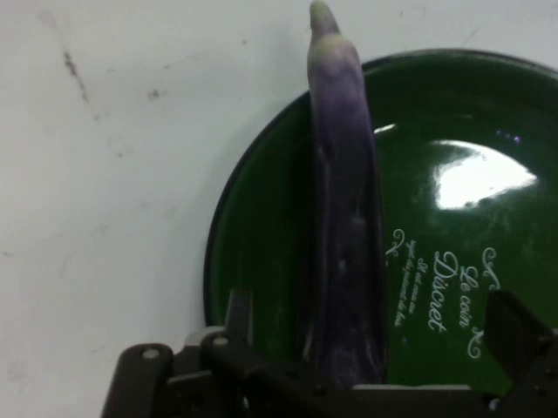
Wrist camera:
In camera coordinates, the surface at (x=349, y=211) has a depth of 229mm.
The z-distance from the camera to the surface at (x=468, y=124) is 282mm.
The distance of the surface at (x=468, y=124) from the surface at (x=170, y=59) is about 180mm.
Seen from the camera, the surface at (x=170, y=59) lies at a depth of 326mm.
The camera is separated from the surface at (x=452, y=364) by 256mm.
